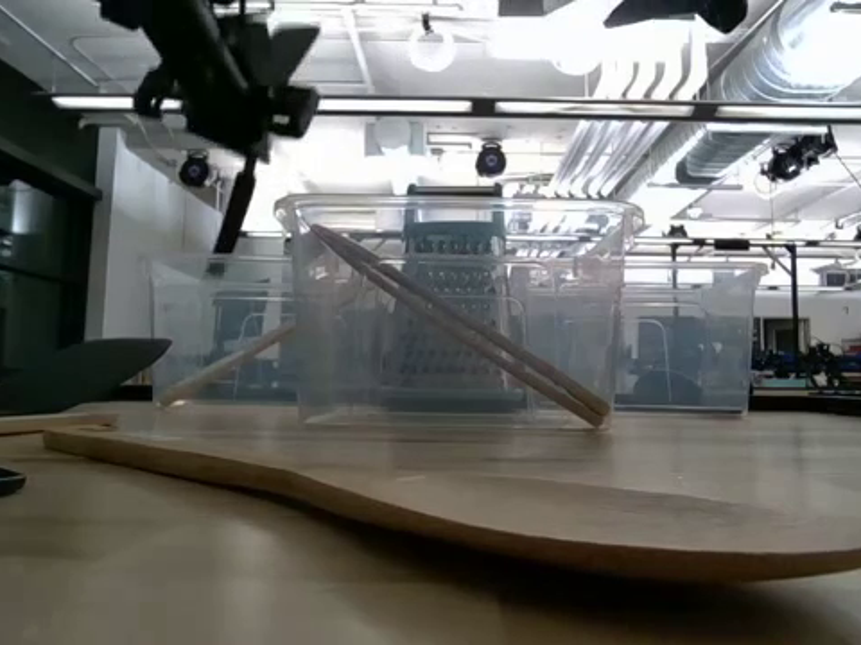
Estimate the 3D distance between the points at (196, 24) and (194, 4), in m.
0.014
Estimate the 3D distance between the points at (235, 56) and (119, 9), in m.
0.116
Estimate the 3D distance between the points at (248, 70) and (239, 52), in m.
0.018
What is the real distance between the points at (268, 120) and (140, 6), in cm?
12.7
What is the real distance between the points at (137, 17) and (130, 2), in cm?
1.0
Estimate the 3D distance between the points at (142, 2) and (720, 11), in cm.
44.9
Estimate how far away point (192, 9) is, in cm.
46.8
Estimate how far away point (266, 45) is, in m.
0.575
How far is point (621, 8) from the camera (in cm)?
47.8
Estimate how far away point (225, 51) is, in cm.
51.3
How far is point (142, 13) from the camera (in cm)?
44.5
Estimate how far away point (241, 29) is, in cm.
54.7
